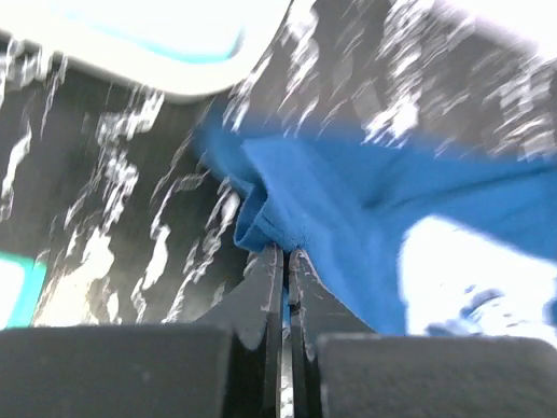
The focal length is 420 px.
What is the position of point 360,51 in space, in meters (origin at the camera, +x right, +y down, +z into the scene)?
(0.100, -0.193, 0.507)

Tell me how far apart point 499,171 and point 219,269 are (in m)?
0.38

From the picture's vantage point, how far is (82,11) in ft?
1.17

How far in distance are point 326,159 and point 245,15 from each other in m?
0.17

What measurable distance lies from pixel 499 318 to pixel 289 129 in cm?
33.8

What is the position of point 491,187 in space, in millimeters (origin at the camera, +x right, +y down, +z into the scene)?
(274, -27, 527)

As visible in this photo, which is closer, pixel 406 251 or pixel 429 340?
pixel 429 340

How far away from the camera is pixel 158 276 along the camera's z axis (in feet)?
1.34

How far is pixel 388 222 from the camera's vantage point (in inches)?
18.90

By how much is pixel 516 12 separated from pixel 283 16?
0.31m

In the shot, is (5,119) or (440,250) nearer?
(5,119)

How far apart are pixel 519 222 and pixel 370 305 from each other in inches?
9.85

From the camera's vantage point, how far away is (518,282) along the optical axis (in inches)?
20.35

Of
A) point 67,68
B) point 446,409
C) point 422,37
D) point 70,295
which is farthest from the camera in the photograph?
point 422,37

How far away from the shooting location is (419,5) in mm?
542

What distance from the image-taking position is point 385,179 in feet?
1.60

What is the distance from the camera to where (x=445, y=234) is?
1.632ft

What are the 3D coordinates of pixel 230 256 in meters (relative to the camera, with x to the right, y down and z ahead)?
(-0.049, 0.048, 0.429)

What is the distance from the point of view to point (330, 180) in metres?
0.47

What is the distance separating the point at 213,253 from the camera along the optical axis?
42.5 cm

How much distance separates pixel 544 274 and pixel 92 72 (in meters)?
0.59

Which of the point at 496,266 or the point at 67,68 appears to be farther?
the point at 496,266

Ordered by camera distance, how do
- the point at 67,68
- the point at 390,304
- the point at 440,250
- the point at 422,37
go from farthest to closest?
the point at 422,37 > the point at 440,250 > the point at 390,304 > the point at 67,68
